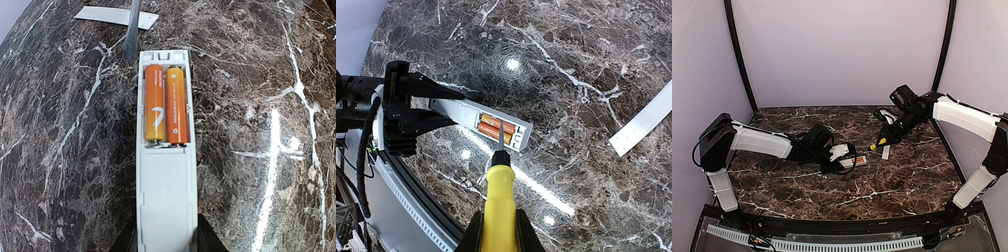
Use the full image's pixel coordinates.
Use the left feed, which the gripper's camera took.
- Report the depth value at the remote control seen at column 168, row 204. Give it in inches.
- Approximately 3.1 inches.
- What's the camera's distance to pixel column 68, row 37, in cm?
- Around 22.4 centimetres.
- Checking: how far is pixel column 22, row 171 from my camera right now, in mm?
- Looks like 174 millimetres.
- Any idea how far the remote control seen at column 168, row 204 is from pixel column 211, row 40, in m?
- The distance is about 0.172 metres.
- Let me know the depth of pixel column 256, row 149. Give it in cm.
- Somewhere near 14.0 centimetres.
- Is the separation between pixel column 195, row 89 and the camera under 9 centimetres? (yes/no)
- No
